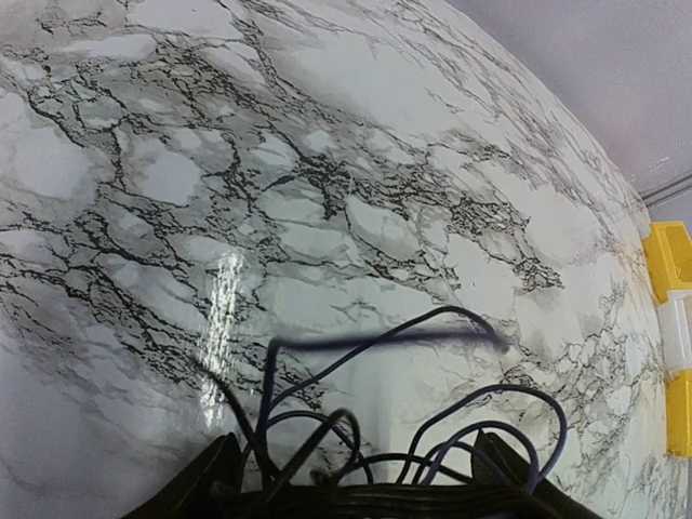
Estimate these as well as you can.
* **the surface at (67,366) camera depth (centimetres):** 8
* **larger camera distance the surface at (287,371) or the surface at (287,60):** surface at (287,60)
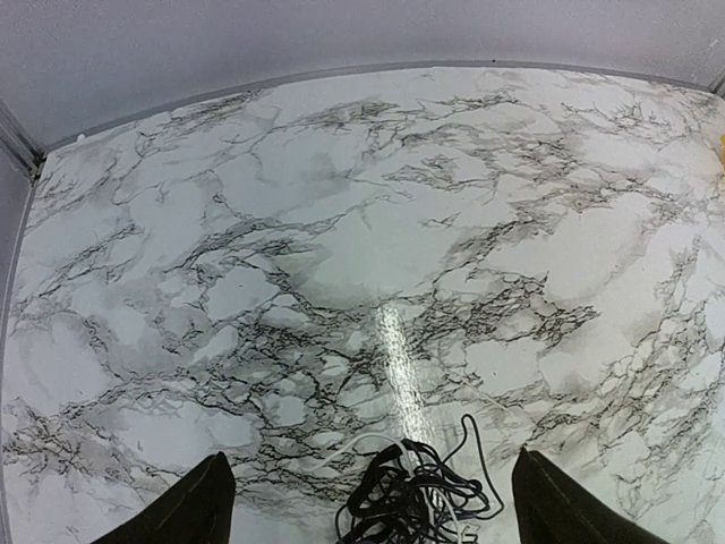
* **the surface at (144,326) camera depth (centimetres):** 27
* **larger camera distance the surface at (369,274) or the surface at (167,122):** surface at (167,122)
